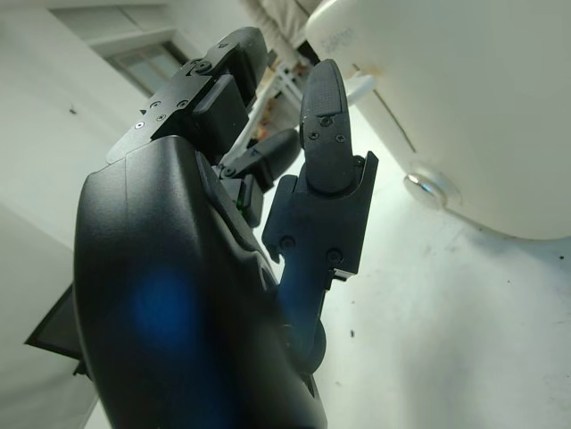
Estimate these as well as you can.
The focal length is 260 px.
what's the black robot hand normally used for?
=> grasping and holding things
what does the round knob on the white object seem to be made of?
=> it looks like shiny metal or chrome-coated plastic.
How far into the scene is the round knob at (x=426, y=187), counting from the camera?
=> About 13 centimetres.
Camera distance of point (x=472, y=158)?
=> About 10 centimetres.
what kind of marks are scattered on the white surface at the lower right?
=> small dark specks
